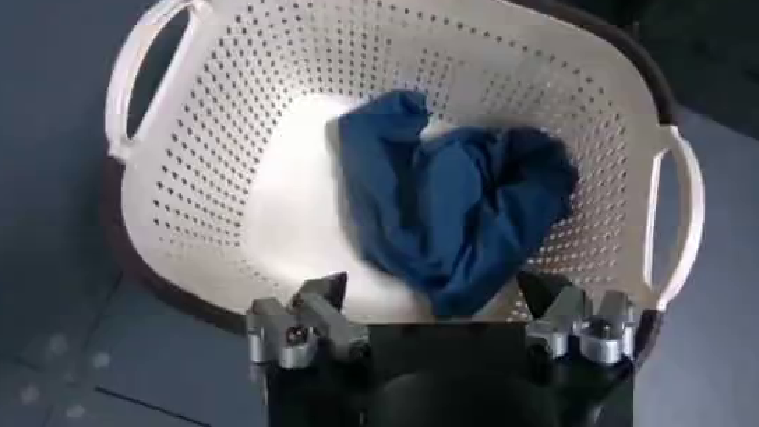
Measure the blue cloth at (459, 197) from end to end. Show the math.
Real span ≈ 25.9 cm
Edge pixels: (354, 110), (529, 255)
Span in pixels = √((529 - 354)² + (255 - 110)²) = 227 px
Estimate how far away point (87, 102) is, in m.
0.558
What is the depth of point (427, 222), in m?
0.456
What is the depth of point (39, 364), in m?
0.462
